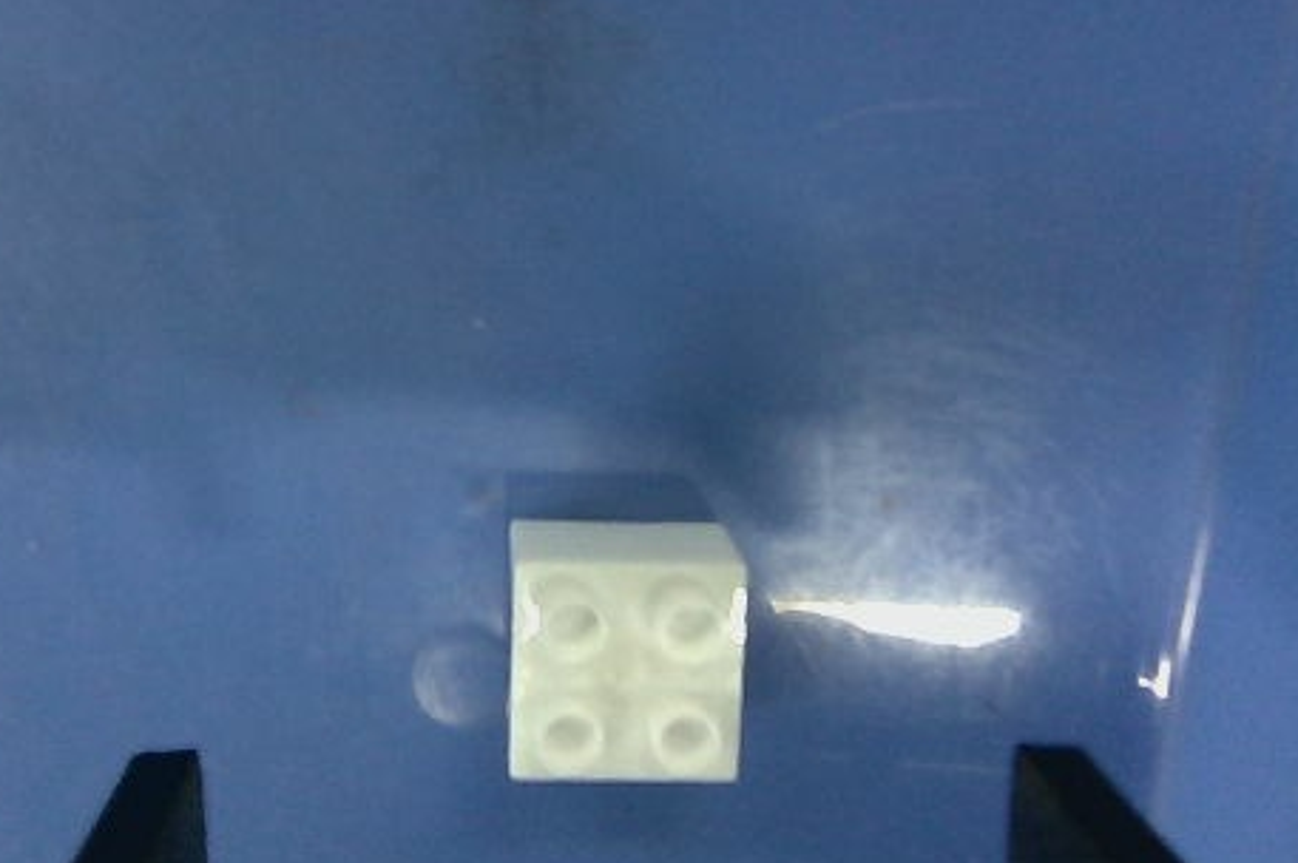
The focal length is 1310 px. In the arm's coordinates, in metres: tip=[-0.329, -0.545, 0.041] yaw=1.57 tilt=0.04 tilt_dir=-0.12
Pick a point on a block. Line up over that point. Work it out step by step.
Block: pixel (631, 611)
Going straight down, the gripper lands at: (598, 667)
Error right in the image ~ 0.005 m
Error up in the image ~ 0.008 m
Image right, in the arm's axes = (cos(yaw), sin(yaw)) = (cos(1.57), sin(1.57)) = (0.001, 1.000)
Image up, in the arm's axes = (-sin(yaw), cos(yaw)) = (-1.000, 0.001)
Move = error right * image right + error up * image up = 0.005 * (0.001, 1.000) + 0.008 * (-1.000, 0.001) = (-0.008, 0.005) m
New position = tip + move = (-0.329, -0.545) + (-0.008, 0.005) = (-0.337, -0.540) m
Distance to move = sqrt((-0.008)**2 + 0.005**2) = 0.009 m
Lined up already (within 0.02 m)? 0.009 < 0.02, so yes
